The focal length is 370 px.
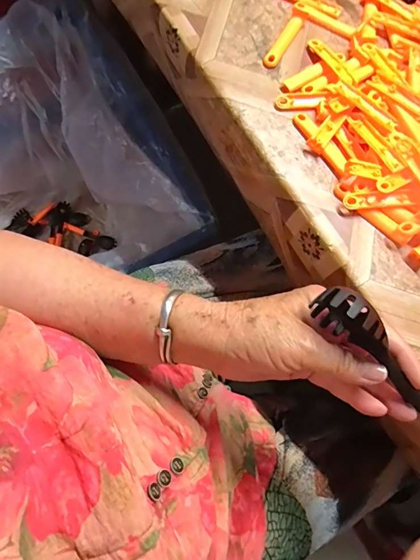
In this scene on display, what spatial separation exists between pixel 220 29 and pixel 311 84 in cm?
11.2

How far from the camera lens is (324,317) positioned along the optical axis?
0.250 m

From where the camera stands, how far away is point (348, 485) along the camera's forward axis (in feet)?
1.295

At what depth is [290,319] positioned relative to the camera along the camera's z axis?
0.793ft

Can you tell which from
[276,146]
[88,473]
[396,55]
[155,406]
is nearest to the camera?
[88,473]

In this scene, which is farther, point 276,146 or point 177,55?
point 177,55

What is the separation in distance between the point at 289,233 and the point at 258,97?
135 millimetres

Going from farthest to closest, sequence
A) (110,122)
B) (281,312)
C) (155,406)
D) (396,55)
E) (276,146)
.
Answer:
(110,122) → (396,55) → (276,146) → (155,406) → (281,312)

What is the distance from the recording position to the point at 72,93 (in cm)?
71.7

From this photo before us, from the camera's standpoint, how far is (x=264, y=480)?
38.2cm

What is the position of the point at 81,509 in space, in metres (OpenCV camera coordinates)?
(-0.063, 0.113, 0.184)

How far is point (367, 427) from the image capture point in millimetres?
408

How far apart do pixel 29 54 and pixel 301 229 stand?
677 millimetres

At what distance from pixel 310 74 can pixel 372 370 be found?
288 millimetres

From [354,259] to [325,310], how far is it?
0.086m

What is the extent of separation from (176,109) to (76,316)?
110.0 cm

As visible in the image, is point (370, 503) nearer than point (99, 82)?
Yes

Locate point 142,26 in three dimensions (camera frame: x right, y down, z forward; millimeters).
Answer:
(-80, -301, 444)

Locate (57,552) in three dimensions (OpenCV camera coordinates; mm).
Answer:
(-72, 130, 178)

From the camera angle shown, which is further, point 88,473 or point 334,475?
point 334,475

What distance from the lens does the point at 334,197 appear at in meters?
0.331

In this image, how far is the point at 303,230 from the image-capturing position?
33.2 cm

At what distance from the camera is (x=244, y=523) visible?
0.353m
